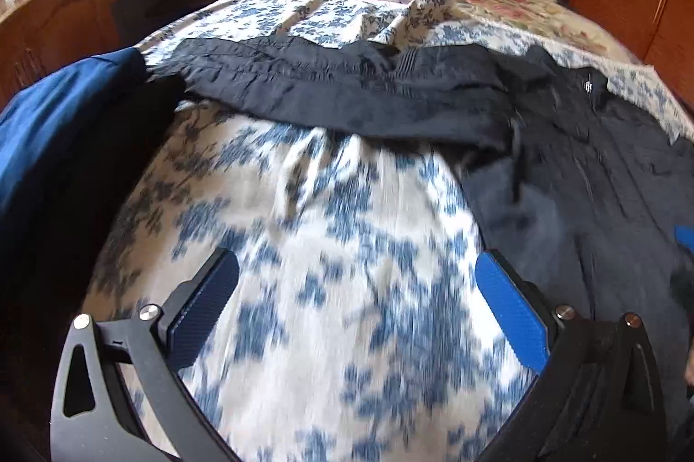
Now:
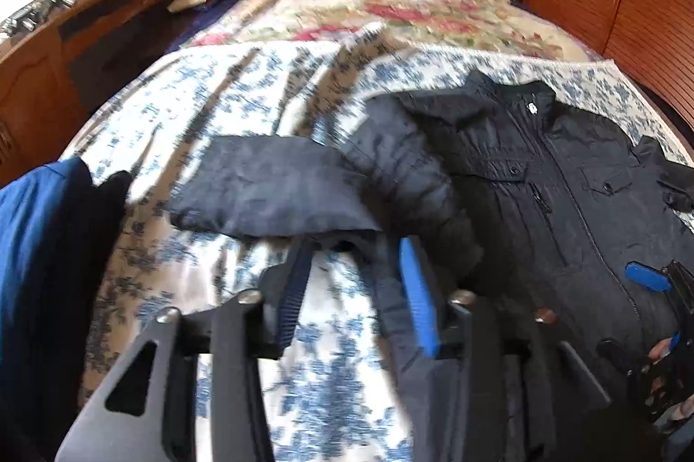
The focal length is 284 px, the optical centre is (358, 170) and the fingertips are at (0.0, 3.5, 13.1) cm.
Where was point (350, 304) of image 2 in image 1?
[449, 222]
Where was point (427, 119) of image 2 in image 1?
[502, 72]
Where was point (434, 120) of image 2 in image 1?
[510, 74]
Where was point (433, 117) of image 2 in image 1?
[509, 71]
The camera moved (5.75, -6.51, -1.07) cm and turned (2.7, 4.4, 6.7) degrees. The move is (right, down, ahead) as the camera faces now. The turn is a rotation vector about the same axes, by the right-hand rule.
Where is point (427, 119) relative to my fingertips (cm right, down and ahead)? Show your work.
In image 1: (502, 72)
Lens distortion: too large to triangulate
Depth by eye: about 34.2 cm
Right of the camera: about 8.6 cm
Down from the camera: about -6.2 cm
From the fingertips = (right, down, depth) - fingertips = (8.6, -6.2, 34.2) - (0.0, 3.5, 13.1) = (8.6, -9.7, 21.1) cm
Is that point where the fingertips would close? no
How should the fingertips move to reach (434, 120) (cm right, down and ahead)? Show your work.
In image 1: (510, 74)
Lens distortion: too large to triangulate
Depth by eye: about 34.5 cm
Right of the camera: about 9.5 cm
Down from the camera: about -6.2 cm
From the fingertips = (right, down, depth) - fingertips = (9.5, -6.2, 34.5) - (0.0, 3.5, 13.1) = (9.5, -9.7, 21.4) cm
Is that point where the fingertips would close? no
